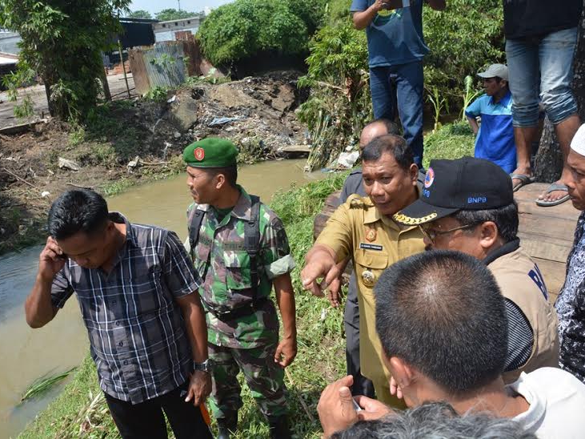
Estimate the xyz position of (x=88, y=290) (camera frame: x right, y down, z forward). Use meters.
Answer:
(-0.97, 0.34, 2.30)

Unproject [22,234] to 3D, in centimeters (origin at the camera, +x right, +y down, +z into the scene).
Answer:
(-538, 29, 957)

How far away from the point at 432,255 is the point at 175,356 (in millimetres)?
1585

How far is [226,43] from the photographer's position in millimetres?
19073

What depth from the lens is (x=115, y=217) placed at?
7.79ft

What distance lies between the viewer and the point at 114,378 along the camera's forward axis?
2.37 metres

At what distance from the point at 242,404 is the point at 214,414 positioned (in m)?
0.29

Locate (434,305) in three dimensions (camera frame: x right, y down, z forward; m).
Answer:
(0.35, 0.21, 1.21)

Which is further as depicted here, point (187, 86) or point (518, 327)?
point (187, 86)

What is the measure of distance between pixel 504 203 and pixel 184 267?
1.49 metres

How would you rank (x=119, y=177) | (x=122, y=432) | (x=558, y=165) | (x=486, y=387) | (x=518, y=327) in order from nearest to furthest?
(x=486, y=387) < (x=518, y=327) < (x=122, y=432) < (x=558, y=165) < (x=119, y=177)

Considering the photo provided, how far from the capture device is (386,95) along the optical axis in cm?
437

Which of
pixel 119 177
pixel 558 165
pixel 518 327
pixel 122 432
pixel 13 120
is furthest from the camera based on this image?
pixel 13 120

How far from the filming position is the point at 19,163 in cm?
1237

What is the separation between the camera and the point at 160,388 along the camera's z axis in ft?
7.92

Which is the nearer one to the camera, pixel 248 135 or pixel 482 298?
pixel 482 298

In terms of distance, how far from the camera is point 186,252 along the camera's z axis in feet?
8.16

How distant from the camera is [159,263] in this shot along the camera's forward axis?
2334 mm

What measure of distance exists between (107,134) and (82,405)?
11.4 metres

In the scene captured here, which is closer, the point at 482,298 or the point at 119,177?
the point at 482,298

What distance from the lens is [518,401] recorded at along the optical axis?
1.19 meters

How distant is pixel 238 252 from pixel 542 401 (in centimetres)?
186

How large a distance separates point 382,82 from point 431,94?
6.57m
